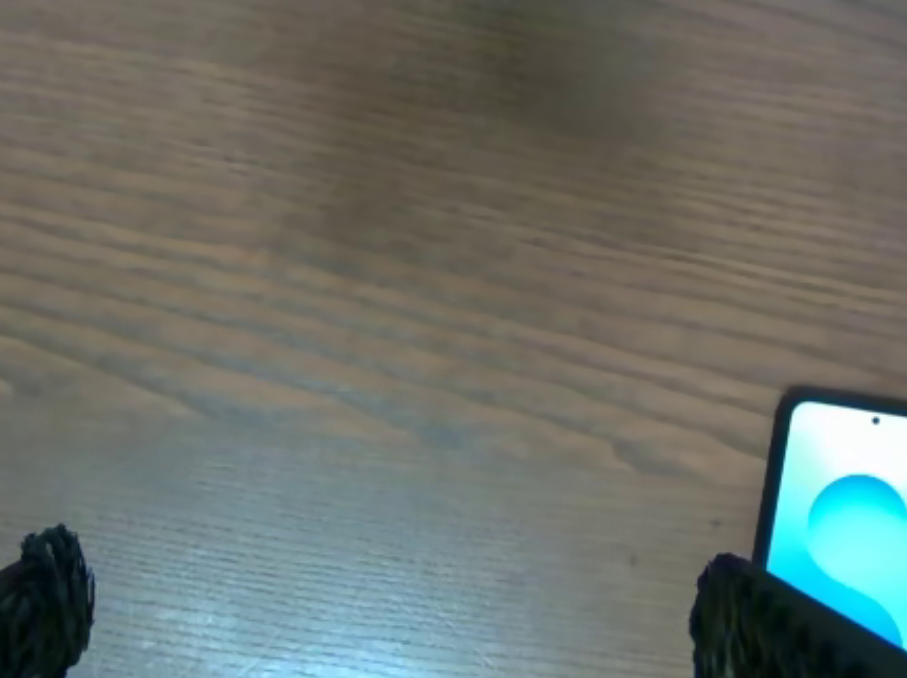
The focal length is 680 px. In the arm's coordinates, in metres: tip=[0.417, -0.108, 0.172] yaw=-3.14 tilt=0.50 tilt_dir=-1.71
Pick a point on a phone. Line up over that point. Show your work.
Phone: pixel (866, 450)
Where the gripper would land: (356, 456)
Gap right in the picture ~ 0.207 m
Gap up in the picture ~ 0.005 m
Picture right, in the arm's axes = (cos(yaw), sin(yaw)) = (cos(-3.14), sin(-3.14)) = (-1.000, -0.002)
Picture up, in the arm's axes = (-sin(yaw), cos(yaw)) = (0.002, -1.000)
Move = gap right * picture right + gap up * picture up = 0.207 * (-1.000, -0.002) + 0.005 * (0.002, -1.000) = (-0.207, -0.005) m
Goal = tip + move = (0.417, -0.108) + (-0.207, -0.005) = (0.210, -0.113) m
Length of the move = sqrt((-0.207)**2 + (-0.005)**2) = 0.207 m
Lined up before the move (within 0.02 m)? 0.207 >= 0.02, so no
